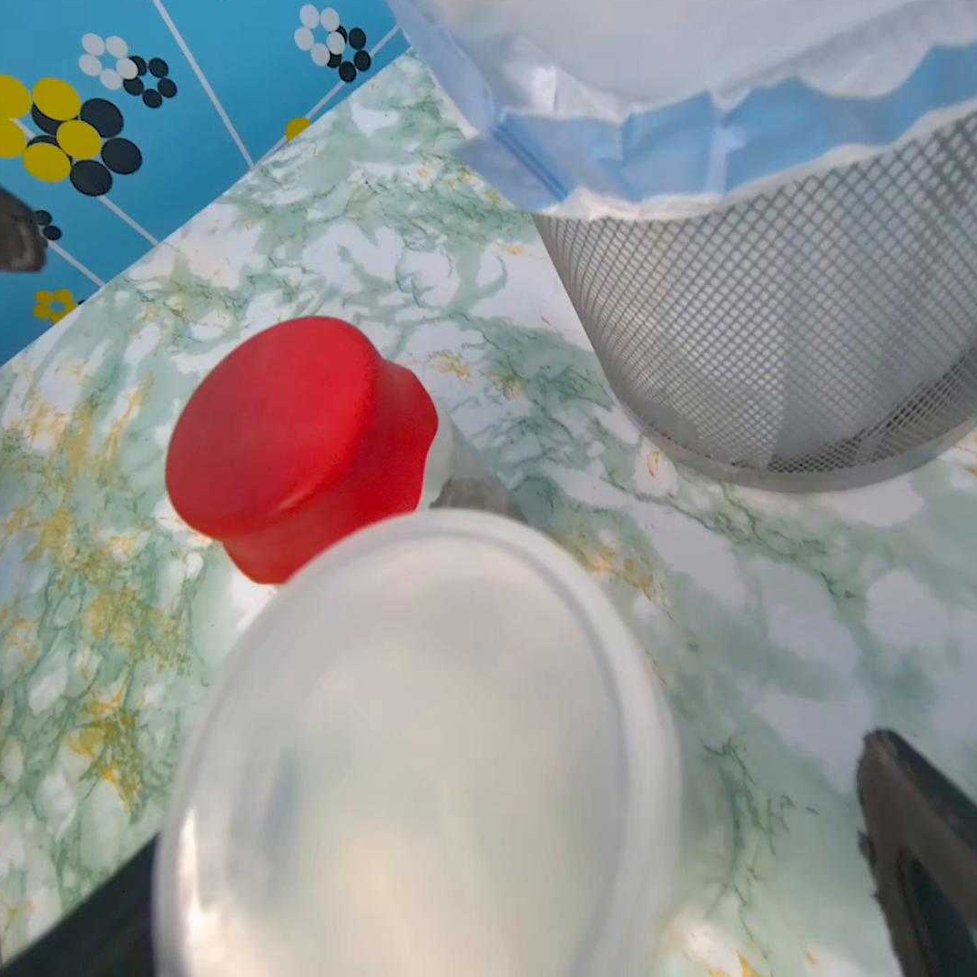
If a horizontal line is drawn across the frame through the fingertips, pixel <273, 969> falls below it.
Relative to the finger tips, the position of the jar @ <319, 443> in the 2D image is higher.
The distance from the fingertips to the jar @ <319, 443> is 100 millimeters.
